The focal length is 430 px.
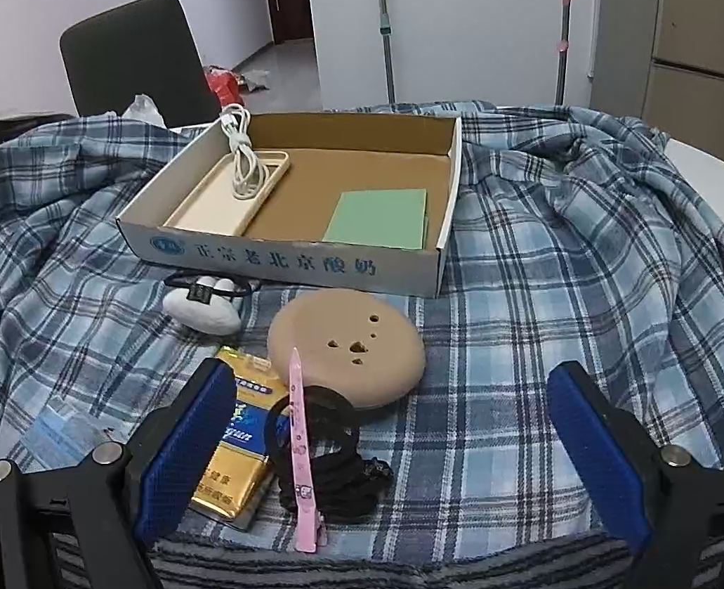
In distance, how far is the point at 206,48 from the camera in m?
2.63

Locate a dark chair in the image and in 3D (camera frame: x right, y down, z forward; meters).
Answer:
[130, 58], at (-0.609, -0.579, 0.869)

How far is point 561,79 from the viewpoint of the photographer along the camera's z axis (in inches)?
37.11

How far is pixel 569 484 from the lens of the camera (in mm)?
173

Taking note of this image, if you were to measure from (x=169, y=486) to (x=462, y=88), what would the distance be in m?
1.48

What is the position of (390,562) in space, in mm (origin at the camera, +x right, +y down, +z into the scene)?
(10, 106, 146)

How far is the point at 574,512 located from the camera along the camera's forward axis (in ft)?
0.53

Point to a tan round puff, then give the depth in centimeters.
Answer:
(347, 346), 21.7 centimeters

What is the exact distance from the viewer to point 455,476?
0.19 meters

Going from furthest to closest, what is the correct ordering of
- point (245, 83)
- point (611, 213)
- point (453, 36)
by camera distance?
point (245, 83)
point (453, 36)
point (611, 213)

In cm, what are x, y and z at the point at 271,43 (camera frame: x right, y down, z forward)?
(-91.8, -239.2, 361.5)

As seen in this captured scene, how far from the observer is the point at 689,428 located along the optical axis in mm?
174

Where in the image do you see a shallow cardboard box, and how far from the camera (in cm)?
[284,262], 26.9 cm

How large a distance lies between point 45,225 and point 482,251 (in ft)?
1.32

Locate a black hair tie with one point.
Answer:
(337, 469)

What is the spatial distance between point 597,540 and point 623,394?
0.09 meters

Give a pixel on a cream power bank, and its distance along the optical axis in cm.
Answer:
(228, 199), 35.6 cm

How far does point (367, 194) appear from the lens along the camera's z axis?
345 millimetres

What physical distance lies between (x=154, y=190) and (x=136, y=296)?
9.7 centimetres

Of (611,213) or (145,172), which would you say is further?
(145,172)

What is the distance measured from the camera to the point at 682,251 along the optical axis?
0.25m

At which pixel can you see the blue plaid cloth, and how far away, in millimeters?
(530, 269), 274 millimeters

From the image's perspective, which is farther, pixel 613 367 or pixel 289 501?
pixel 613 367
